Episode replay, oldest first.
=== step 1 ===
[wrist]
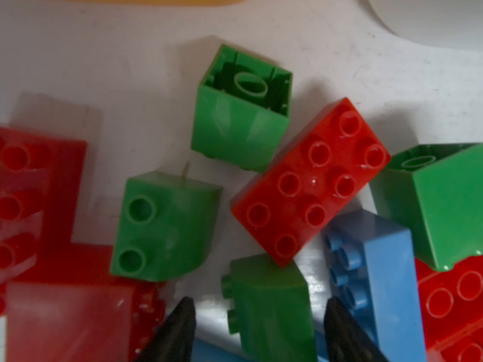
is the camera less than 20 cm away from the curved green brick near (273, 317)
yes
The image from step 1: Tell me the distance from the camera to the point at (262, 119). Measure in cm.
8 cm
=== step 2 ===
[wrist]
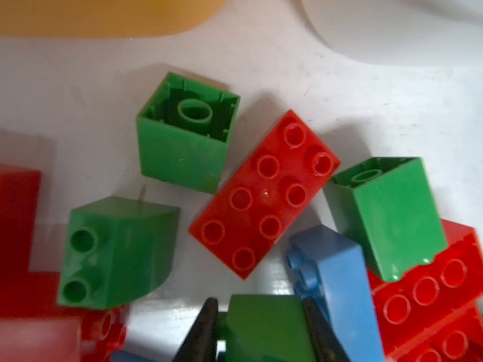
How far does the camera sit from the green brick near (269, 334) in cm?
7 cm
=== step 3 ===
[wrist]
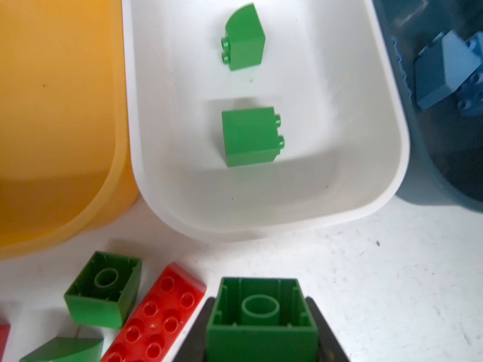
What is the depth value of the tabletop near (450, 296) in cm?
19 cm
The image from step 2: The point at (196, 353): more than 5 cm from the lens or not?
yes
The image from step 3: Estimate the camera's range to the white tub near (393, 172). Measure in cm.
14 cm
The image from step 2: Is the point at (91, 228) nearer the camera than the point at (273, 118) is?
yes
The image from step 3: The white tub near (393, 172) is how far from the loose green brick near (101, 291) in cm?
19 cm
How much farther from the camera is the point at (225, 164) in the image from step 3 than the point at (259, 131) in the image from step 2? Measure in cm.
8 cm
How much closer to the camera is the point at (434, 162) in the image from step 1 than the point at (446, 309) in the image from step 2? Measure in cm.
2 cm
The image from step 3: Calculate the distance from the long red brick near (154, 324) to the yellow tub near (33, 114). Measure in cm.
17 cm
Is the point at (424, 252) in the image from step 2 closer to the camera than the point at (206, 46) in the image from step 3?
yes
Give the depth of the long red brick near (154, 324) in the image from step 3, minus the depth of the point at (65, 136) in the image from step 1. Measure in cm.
5 cm
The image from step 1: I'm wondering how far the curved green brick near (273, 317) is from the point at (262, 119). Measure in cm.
7 cm
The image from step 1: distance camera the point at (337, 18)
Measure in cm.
10 cm
